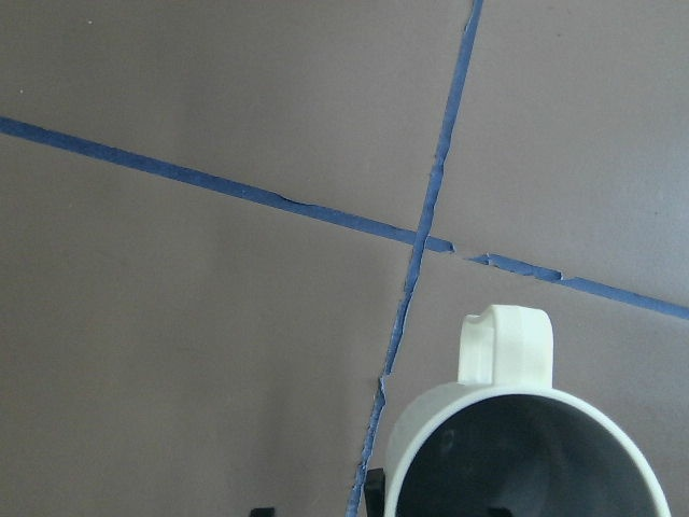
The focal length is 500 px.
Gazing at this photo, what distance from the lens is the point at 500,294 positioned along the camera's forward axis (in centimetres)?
39.2

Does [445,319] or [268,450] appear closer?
[268,450]

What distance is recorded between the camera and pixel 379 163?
0.36 meters

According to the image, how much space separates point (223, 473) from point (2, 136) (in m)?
0.26

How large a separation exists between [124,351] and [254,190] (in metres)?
0.14

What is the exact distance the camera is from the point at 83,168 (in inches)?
12.68

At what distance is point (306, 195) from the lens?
35.5 cm

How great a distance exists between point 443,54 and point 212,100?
171mm

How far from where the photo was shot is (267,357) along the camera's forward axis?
0.35 m

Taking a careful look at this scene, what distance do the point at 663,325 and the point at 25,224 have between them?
1.624 feet

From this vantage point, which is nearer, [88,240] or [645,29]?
[88,240]

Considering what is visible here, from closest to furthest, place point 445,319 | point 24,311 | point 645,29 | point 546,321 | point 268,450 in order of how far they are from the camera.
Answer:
point 546,321, point 24,311, point 268,450, point 445,319, point 645,29

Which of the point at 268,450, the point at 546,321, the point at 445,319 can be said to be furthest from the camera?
the point at 445,319

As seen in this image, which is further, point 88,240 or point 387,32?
point 387,32

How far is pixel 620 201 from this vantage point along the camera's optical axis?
0.41m

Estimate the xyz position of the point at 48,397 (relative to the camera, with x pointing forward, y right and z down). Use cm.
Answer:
(32.4, -19.2, 8.9)

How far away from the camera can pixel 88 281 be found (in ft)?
1.07

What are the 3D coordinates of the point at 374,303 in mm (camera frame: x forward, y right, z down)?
(370, 21, 31)

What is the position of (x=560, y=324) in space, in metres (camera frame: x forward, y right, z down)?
(0.405, 0.174, 0.051)

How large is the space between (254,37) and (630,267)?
1.140ft

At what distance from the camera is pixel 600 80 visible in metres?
0.40

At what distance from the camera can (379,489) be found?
182mm

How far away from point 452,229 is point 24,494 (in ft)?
1.13
